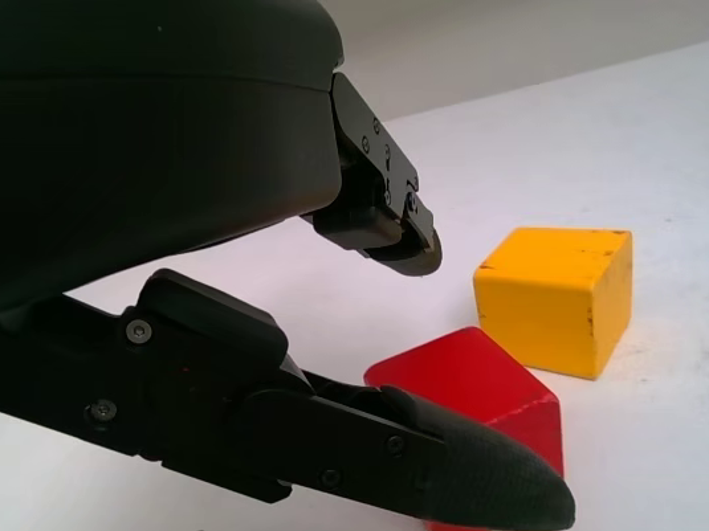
(1) If objects in the photo were listed from top to bottom, which of the red block at (461, 371) or the yellow block at (553, 288) would come later?
Solution: the red block
(2) Sliding a ruler held flat across the picture from its bottom edge upward, which of the red block at (461, 371) or the yellow block at (553, 288) does the ruler reach first?
Solution: the red block
